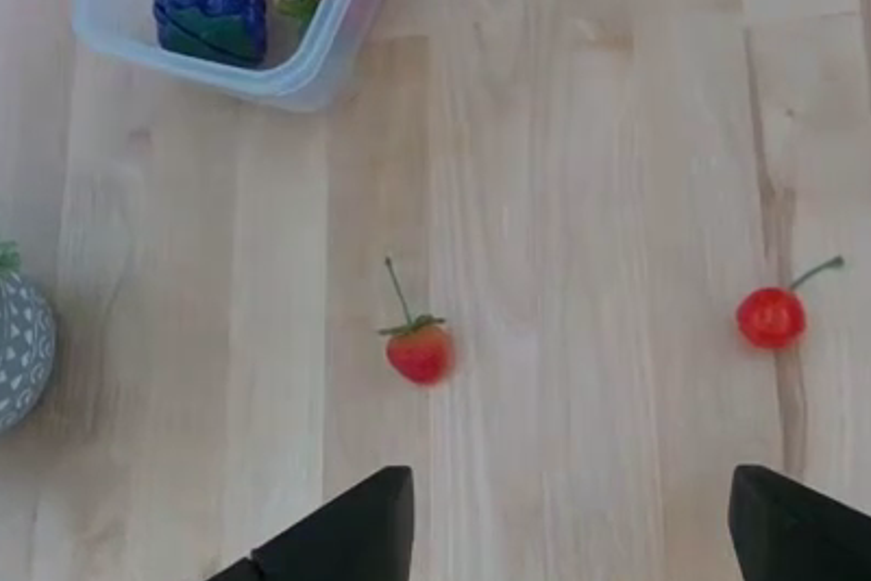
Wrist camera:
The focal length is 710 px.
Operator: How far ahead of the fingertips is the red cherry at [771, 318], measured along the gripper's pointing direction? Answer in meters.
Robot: Approx. 0.156 meters
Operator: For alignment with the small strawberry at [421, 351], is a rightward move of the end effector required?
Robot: No
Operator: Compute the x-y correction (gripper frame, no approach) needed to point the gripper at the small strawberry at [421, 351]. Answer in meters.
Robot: 0.048 meters left, then 0.032 meters down
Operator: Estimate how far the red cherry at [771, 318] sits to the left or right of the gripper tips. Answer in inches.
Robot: 3.3 inches right
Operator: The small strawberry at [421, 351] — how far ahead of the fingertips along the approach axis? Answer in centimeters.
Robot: Approx. 17.9 centimeters
